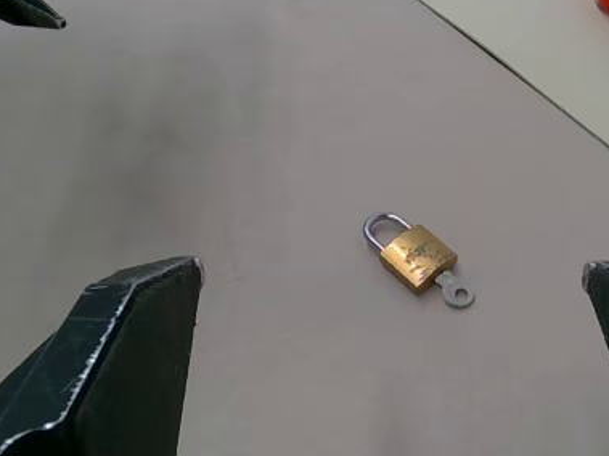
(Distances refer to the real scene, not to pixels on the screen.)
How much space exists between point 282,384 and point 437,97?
17.3 cm

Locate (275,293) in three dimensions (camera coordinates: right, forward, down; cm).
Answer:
(-1.1, 25.7, 2.6)

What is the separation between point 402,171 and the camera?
29.3cm

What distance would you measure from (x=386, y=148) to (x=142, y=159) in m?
0.12

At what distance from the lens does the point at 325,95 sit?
33.2 centimetres

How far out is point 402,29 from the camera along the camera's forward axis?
1.192 ft

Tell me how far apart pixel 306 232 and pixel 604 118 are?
0.529 feet

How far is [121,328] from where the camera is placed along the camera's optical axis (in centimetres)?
7.1

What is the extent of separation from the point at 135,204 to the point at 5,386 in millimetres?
236

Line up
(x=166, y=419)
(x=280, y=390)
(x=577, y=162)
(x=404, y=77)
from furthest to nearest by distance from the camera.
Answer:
(x=404, y=77) → (x=577, y=162) → (x=280, y=390) → (x=166, y=419)

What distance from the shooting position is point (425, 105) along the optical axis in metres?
0.32

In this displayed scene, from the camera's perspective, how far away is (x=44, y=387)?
6.3 cm

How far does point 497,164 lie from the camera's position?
0.958 feet

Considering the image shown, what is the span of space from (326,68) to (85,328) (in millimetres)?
295

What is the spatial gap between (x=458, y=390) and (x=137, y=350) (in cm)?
17.2

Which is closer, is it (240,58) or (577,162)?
(577,162)

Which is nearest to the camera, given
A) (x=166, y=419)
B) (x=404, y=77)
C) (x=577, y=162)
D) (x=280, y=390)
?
(x=166, y=419)

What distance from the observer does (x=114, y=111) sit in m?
0.34

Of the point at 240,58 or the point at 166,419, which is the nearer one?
the point at 166,419

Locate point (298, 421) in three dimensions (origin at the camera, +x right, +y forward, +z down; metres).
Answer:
(-0.002, 0.223, 0.068)

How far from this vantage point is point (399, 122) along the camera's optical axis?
31.5 cm

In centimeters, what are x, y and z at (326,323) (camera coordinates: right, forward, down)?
(0.9, 24.6, 3.7)

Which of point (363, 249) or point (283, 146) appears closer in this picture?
point (363, 249)
